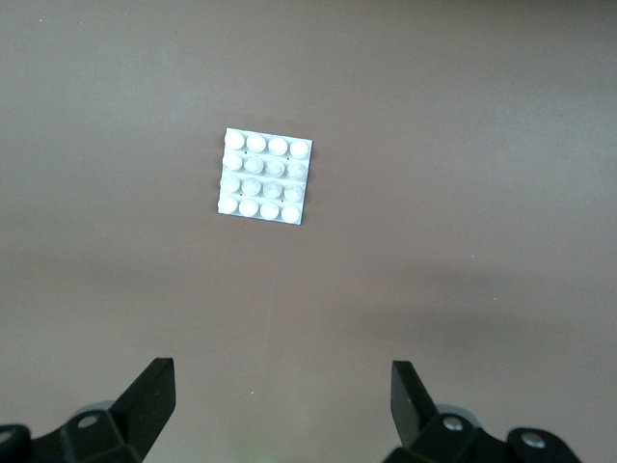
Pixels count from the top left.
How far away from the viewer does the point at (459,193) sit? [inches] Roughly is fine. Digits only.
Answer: 22
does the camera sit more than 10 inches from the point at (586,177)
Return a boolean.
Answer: True
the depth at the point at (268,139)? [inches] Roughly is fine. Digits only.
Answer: 22
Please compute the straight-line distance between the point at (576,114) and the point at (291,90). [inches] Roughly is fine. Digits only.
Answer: 17
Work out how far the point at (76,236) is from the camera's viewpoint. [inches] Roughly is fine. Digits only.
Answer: 23
